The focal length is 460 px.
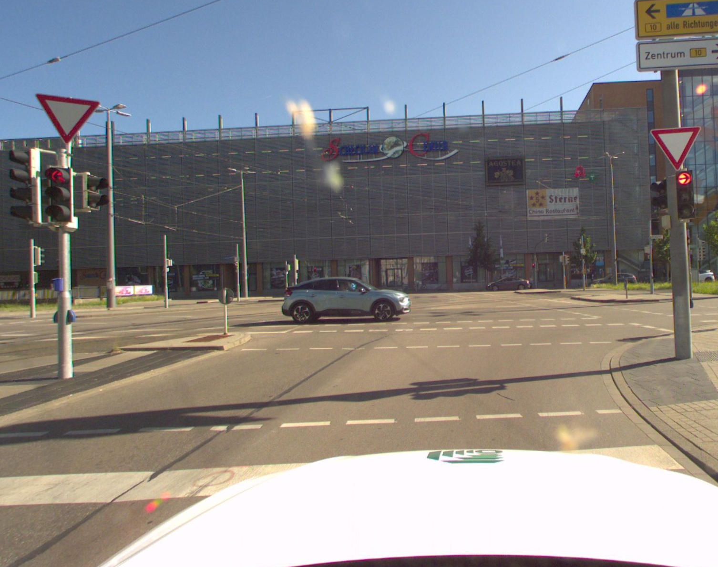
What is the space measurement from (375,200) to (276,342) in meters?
54.4

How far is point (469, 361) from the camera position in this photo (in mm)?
8038

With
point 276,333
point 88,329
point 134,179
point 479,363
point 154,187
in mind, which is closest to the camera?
point 479,363

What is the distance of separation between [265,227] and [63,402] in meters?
63.3

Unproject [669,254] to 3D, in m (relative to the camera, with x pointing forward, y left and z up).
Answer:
(47.10, -35.72, 3.23)

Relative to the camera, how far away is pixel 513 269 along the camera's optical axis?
59.8 metres

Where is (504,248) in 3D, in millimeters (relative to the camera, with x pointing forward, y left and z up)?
(59563, -19606, 4682)

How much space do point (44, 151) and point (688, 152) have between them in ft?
33.9

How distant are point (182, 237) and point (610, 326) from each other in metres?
67.7

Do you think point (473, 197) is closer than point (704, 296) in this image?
No

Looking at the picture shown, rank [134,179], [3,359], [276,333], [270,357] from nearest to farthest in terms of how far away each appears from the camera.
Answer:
[270,357] → [3,359] → [276,333] → [134,179]

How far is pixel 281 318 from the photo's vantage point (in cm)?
1901

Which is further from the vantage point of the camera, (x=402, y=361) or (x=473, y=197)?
(x=473, y=197)

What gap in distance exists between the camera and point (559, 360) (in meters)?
7.60

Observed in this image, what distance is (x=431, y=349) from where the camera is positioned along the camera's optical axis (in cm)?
964

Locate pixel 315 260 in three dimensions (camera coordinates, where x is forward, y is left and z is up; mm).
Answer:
(66871, 5380, 3173)

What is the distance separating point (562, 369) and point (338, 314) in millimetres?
9712

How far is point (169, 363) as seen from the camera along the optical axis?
918 cm

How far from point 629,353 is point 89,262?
3126 inches

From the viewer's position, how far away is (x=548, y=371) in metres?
7.13

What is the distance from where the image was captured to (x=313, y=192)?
66362 mm

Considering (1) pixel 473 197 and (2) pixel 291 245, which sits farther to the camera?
(2) pixel 291 245

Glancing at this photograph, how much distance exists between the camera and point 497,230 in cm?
5974
